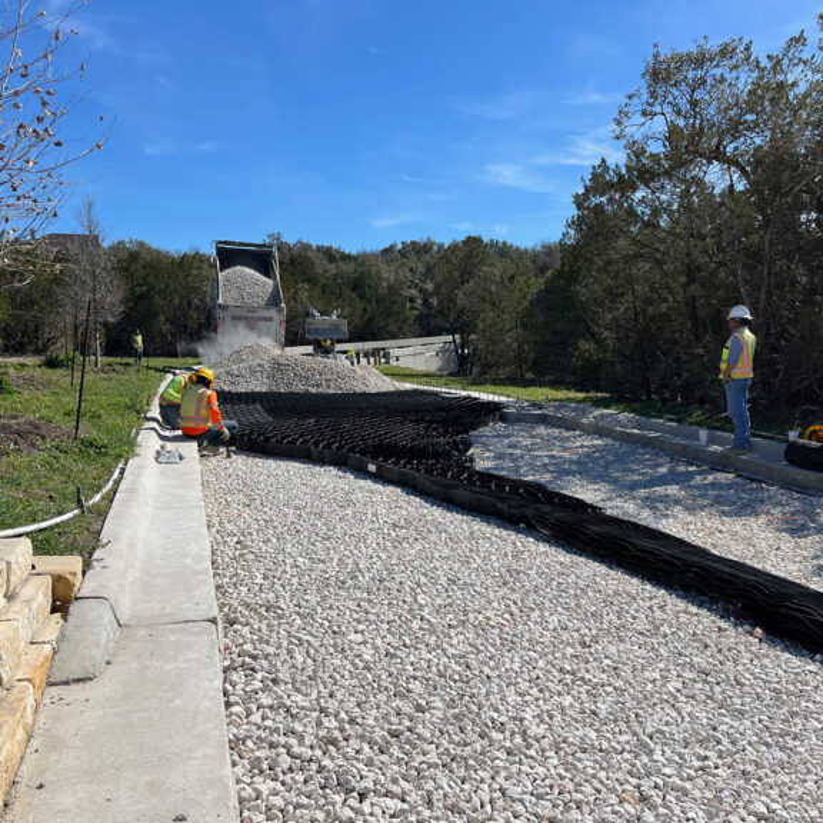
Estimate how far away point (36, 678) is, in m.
2.646
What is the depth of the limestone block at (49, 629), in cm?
297.9
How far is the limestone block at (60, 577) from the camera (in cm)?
331.2
